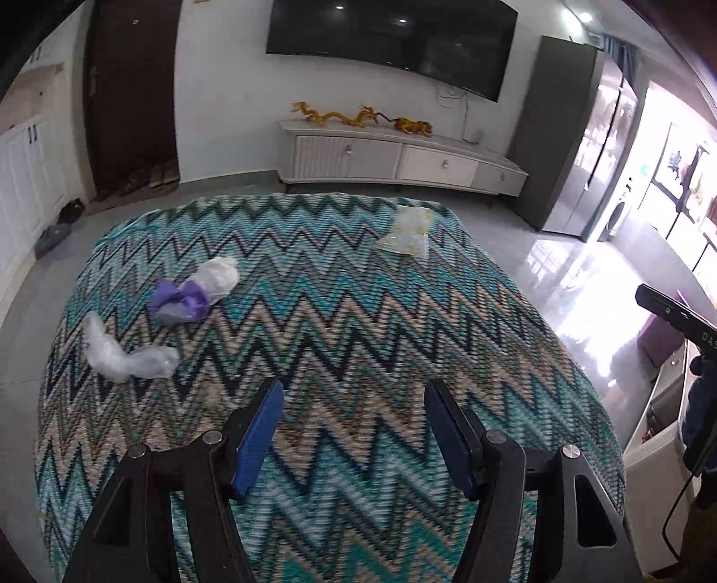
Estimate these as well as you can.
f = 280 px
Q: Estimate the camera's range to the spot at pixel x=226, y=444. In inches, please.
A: 2.8
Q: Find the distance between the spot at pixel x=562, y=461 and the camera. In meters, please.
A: 0.054
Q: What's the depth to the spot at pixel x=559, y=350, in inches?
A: 10.6
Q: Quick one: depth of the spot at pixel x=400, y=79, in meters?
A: 1.184
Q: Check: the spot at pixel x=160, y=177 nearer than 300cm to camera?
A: Yes.
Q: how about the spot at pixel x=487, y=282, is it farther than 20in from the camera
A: No.
